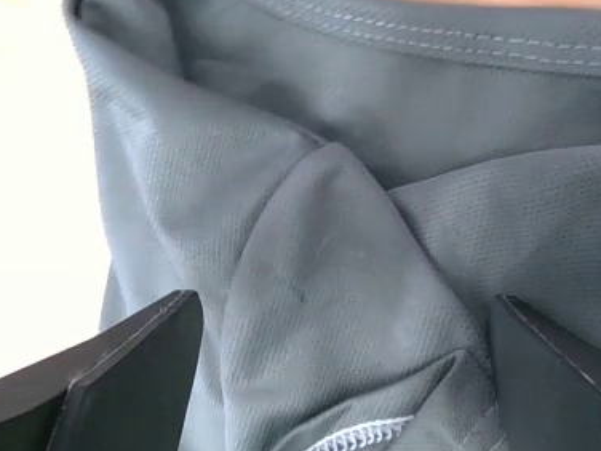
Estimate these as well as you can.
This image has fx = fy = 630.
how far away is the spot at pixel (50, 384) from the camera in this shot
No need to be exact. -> 3 inches
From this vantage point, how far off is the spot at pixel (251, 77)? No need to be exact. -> 7 inches
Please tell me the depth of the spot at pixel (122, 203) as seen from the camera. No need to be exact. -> 8 inches
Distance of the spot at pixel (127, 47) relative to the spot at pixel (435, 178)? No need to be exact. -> 4 inches
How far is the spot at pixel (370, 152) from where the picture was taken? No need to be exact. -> 6 inches
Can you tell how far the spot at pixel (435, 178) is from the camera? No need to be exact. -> 6 inches
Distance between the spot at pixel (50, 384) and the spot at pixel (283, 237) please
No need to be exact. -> 3 inches
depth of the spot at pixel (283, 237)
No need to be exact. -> 6 inches
